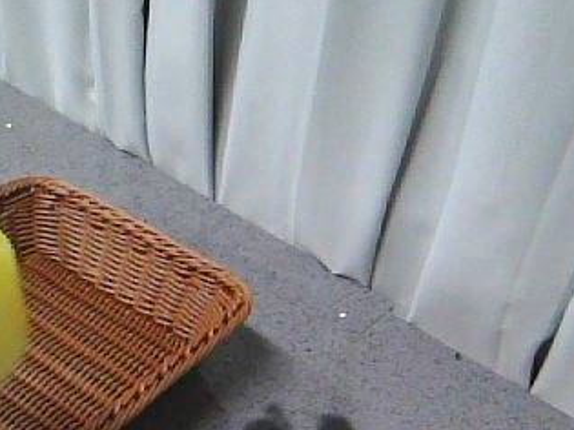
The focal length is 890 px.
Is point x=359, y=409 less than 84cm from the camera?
Yes
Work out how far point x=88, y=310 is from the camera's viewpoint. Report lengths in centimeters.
68.8
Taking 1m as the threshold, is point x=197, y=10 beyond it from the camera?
No
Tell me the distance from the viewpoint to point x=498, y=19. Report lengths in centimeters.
57.7
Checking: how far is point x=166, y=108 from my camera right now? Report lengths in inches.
32.5
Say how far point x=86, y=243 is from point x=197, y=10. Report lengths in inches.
8.4
